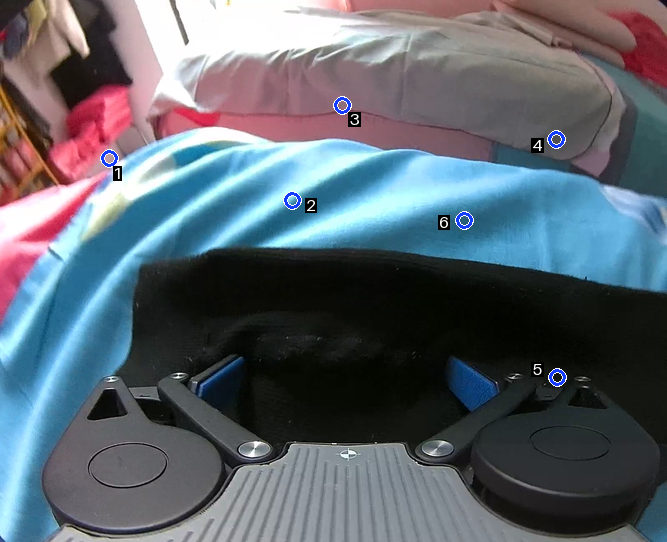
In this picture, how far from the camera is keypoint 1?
1394mm
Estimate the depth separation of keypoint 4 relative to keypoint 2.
296mm
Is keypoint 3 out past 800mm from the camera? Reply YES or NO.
NO
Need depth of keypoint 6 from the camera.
190mm
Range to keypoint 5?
124mm
